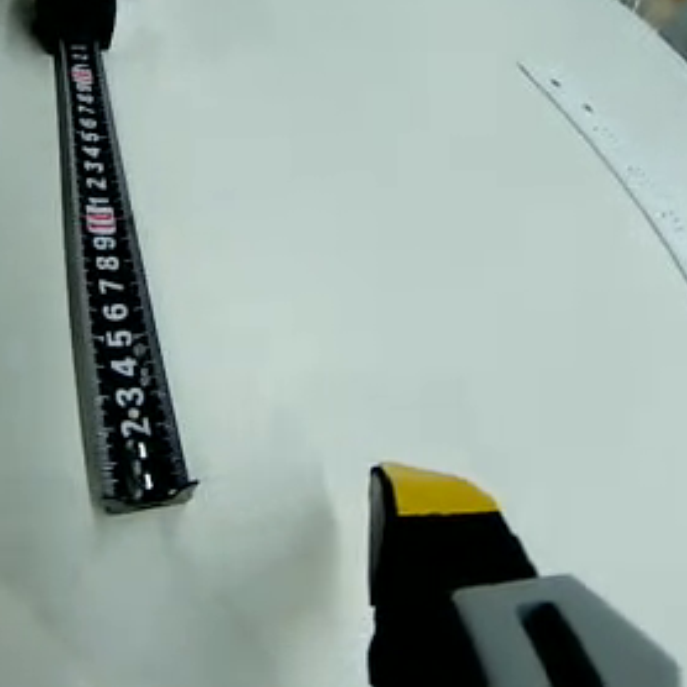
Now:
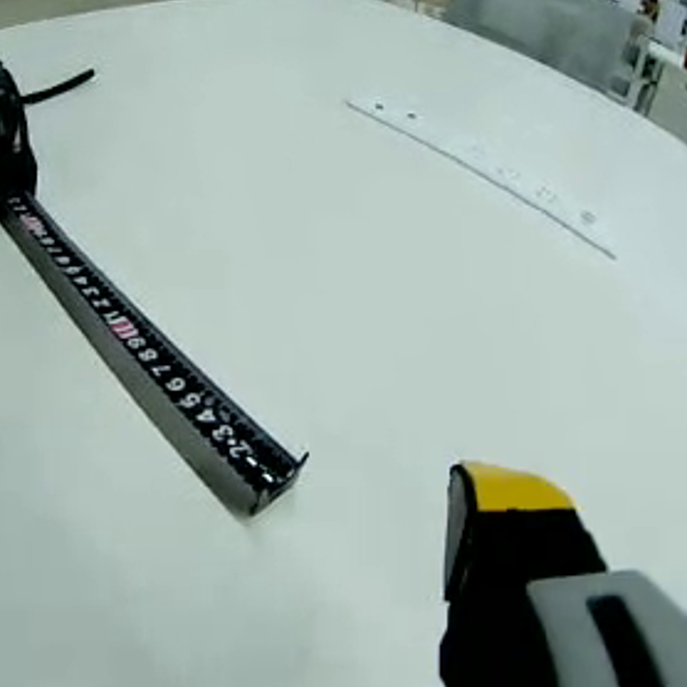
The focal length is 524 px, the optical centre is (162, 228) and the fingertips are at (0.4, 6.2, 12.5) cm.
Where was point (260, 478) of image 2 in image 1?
[140, 478]
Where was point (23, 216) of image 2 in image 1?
[77, 66]
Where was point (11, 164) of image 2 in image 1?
[88, 8]
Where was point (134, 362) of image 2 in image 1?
[85, 269]
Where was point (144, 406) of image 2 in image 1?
[73, 329]
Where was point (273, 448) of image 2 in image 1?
[171, 449]
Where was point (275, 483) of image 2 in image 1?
[153, 493]
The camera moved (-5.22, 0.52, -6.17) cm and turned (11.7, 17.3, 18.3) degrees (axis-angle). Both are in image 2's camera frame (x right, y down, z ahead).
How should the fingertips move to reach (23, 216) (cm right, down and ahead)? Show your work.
Match in image 1: (77, 66)
Lens distortion: small
Corrected for the turn = (77, 66) rotated by (-11.7, -17.3, -18.3) degrees = (-125, 229)
Parallax in x = -125 − 23 = -148 px
Pixels from centre = -125 − 162 = -287 px
Depth = (focal length × move right − pixels from centre × move ahead) / parallax = (524 × (-5.22) − (-287) × (-6.17)) / (-148) = (-2735.28 − 1770.79) / (-148) = -4506.07 / (-148) = 30.4 cm
Right of the camera ≈ -8.3 cm
Down from the camera ≈ -0.7 cm
Offset = (right, down, depth) − fingertips = (-8.3, -0.7, 30.4) − (0.4, 6.2, 12.5) = (-8.7, -6.9, 17.9) cm
Is that point where the fingertips would close? no
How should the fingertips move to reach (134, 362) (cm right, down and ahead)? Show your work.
Match in image 1: (85, 269)
Lens distortion: small
Corrected for the turn = (85, 269) rotated by (-11.7, -17.3, -18.3) degrees = (-56, 442)
Parallax in x = -56 − 134 = -190 px
Pixels from centre = -56 − 162 = -218 px
Depth = (focal length × move right − pixels from centre × move ahead) / parallax = (524 × (-5.22) − (-218) × (-6.17)) / (-190) = (-2735.28 − 1345.06) / (-190) = -4080.34 / (-190) = 21.5 cm
Right of the camera = (x − centre x) × depth / focal length = (134 − 162) × 21.5 / 524 = -1.1 cm
Down from the camera = (y − centre y) × depth / focal length = (362 − 228) × 21.5 / 524 = 5.5 cm
Offset = (right, down, depth) − fingertips = (-1.1, 5.5, 21.5) − (0.4, 6.2, 12.5) = (-1.5, -0.7, 9.0) cm
Is that point where the fingertips would close? no
